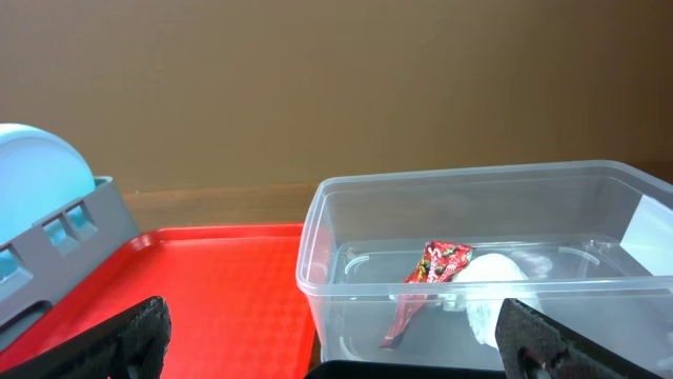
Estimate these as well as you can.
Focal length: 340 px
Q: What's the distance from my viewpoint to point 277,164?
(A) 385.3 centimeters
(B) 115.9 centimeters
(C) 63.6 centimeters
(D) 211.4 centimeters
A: (C) 63.6 centimeters
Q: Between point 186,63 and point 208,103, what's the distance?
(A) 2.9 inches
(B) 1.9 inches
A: (A) 2.9 inches
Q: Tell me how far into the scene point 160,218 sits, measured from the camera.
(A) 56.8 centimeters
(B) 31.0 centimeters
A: (A) 56.8 centimeters
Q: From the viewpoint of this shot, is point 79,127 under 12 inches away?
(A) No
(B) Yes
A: (A) No
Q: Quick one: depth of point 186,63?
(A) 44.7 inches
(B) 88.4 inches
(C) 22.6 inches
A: (C) 22.6 inches
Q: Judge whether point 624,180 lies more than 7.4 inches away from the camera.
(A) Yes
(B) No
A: (A) Yes
